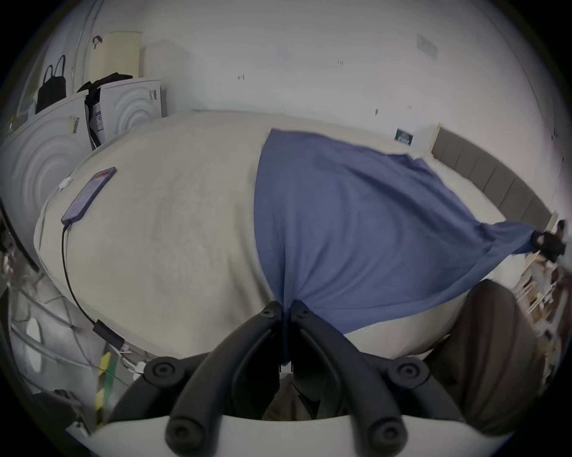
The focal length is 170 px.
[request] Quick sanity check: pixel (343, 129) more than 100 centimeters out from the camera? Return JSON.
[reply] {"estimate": false}
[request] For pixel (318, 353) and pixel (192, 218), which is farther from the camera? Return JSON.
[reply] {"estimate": "pixel (192, 218)"}
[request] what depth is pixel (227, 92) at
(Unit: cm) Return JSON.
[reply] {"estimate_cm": 88.3}
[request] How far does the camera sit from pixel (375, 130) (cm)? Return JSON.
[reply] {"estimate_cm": 103.8}
